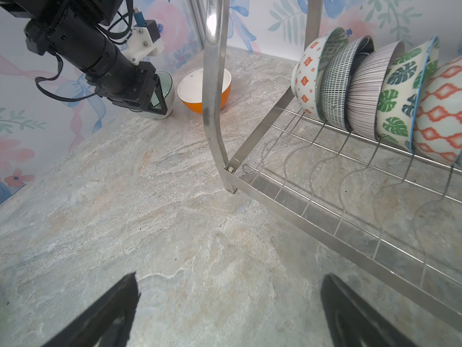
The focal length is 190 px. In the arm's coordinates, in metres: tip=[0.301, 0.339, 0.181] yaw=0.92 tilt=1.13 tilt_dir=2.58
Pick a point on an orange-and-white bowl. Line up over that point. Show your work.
Orange-and-white bowl: at (190, 88)
Going straight down, the gripper lands at: (254, 311)
Error right in the picture ≈ -0.106 m
Error up in the picture ≈ 0.395 m
Picture right, in the arm's axes = (cos(yaw), sin(yaw)) = (cos(0.92), sin(0.92)) = (0.606, 0.796)
Picture up, in the arm's axes = (-sin(yaw), cos(yaw)) = (-0.796, 0.606)
Move = error right × picture right + error up × picture up = -0.106 × (0.606, 0.796) + 0.395 × (-0.796, 0.606) = (-0.379, 0.155) m
Goal = tip + move = (0.301, 0.339) + (-0.379, 0.155) = (-0.078, 0.494) m
Distance to move = √((-0.379)² + 0.155²) = 0.409 m
Lined up to begin with (within 0.02 m)? 0.409 ≥ 0.02, so no
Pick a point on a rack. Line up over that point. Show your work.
Rack: at (423, 222)
Going straight down, the gripper lands at: (254, 311)
Error right in the picture ≈ 0.217 m
Error up in the picture ≈ 0.081 m
Picture right, in the arm's axes = (cos(yaw), sin(yaw)) = (cos(0.92), sin(0.92)) = (0.606, 0.796)
Picture up, in the arm's axes = (-sin(yaw), cos(yaw)) = (-0.796, 0.606)
Move = error right × picture right + error up × picture up = 0.217 × (0.606, 0.796) + 0.081 × (-0.796, 0.606) = (0.067, 0.222) m
Goal = tip + move = (0.301, 0.339) + (0.067, 0.222) = (0.368, 0.561) m
Distance to move = √(0.067² + 0.222²) = 0.232 m
Lined up to begin with (within 0.02 m)? 0.232 ≥ 0.02, so no
